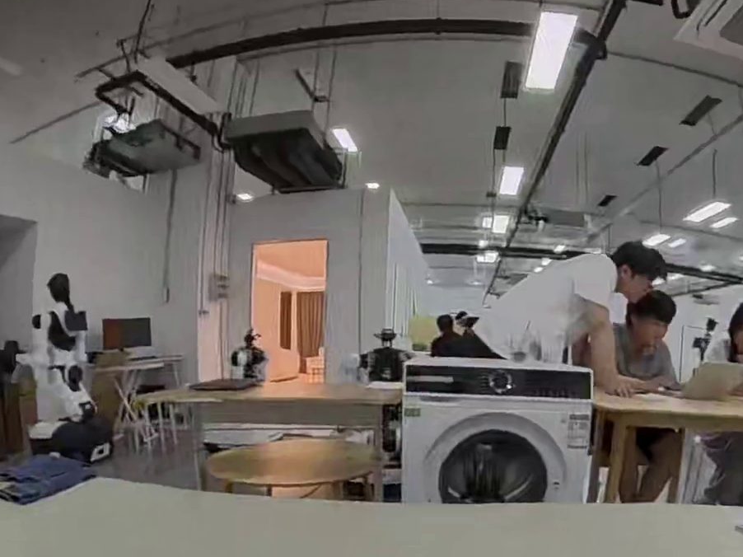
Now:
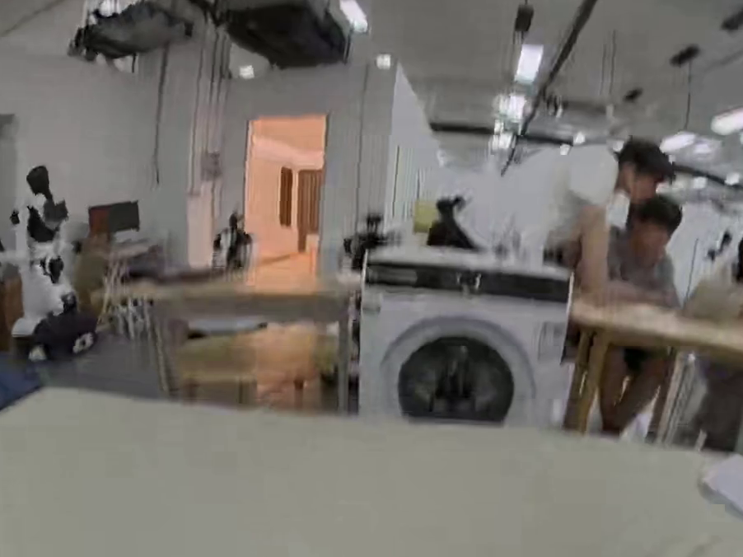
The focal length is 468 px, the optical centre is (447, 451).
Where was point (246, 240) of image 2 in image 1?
[261, 357]
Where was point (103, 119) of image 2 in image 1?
[116, 234]
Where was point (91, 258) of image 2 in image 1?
[105, 371]
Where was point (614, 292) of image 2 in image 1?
[624, 383]
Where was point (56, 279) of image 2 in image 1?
[75, 386]
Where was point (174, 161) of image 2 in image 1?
[183, 281]
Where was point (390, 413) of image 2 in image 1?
[436, 504]
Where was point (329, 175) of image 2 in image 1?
[331, 297]
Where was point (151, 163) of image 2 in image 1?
[161, 281]
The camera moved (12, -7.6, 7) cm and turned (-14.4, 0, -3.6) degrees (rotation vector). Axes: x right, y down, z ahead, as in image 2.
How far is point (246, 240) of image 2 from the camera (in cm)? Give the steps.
In image 1: (261, 357)
Lens distortion: too large to triangulate
Depth by eye ≈ 318.7 cm
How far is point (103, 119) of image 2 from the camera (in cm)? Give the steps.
In image 1: (116, 234)
Lens distortion: too large to triangulate
Depth by eye ≈ 345.1 cm
